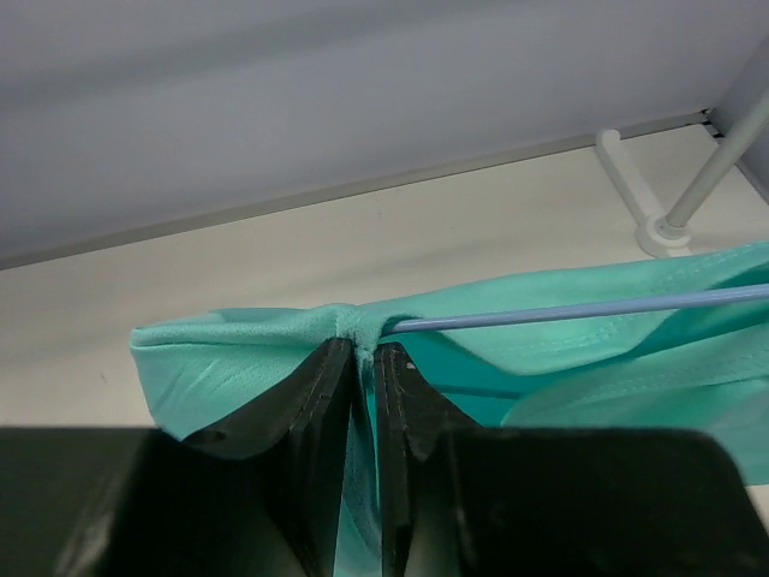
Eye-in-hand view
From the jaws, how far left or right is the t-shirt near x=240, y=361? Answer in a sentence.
Relative to the jaws, the side-to-side position of the t-shirt near x=240, y=361 is 4.2 centimeters left.
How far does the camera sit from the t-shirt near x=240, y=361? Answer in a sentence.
The t-shirt near x=240, y=361 is at a depth of 16.1 centimeters.
